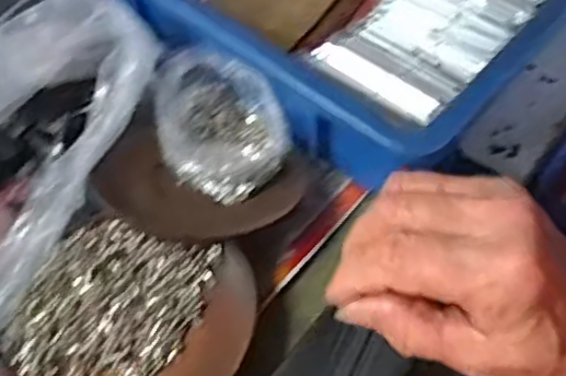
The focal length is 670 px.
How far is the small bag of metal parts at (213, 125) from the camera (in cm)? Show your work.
Endpoints: (219, 52), (219, 204)
True size ~ 8.6 cm
Size in pixels = 204 - 52 = 152 px
Depth = focal length * true size / size in pixels = 670 * 8.6 / 152 = 37.9 cm
